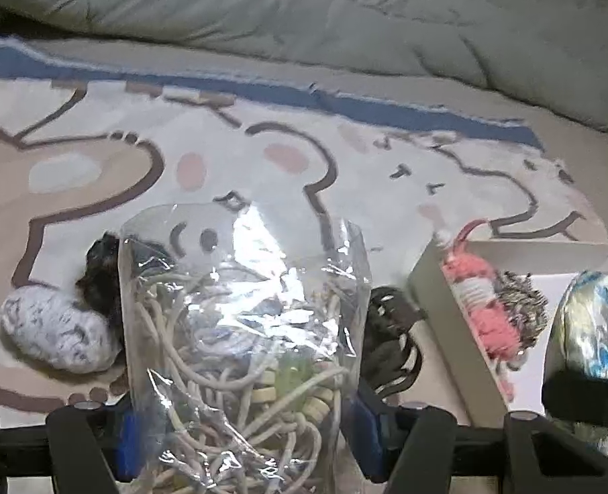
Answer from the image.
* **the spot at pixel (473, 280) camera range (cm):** 40
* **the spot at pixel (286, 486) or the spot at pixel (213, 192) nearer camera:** spot at pixel (286, 486)
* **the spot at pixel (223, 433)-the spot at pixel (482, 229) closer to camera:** spot at pixel (223, 433)
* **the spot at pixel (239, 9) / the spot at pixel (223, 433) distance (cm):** 65
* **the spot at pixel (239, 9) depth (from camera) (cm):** 64
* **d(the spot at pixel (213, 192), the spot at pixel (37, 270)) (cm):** 17
